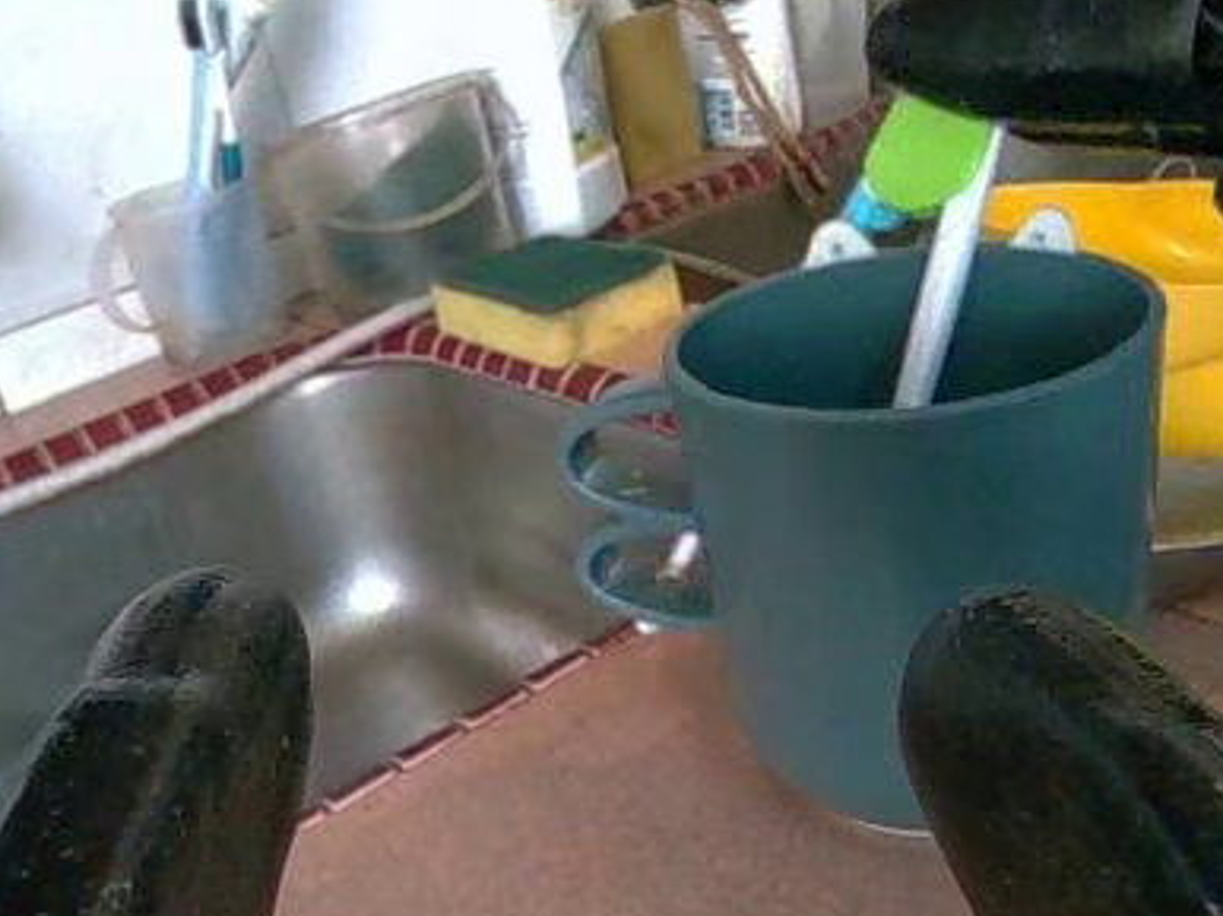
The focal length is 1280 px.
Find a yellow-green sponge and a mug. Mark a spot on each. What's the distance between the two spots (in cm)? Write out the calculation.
Yellow-green sponge: at (549, 302), depth ≈ 52.6 cm
Mug: at (815, 524), depth ≈ 21.6 cm
Offset across the image ≈ 10.4 cm
Depth offset = 52.6 - 21.6 = 31.0 cm
Distance = √(offset across the image² + depth offset²) = √(10.4² + 31.0²) = 32.7 cm
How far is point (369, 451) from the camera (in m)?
0.63
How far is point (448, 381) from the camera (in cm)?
59.1
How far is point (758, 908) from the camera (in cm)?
24.4
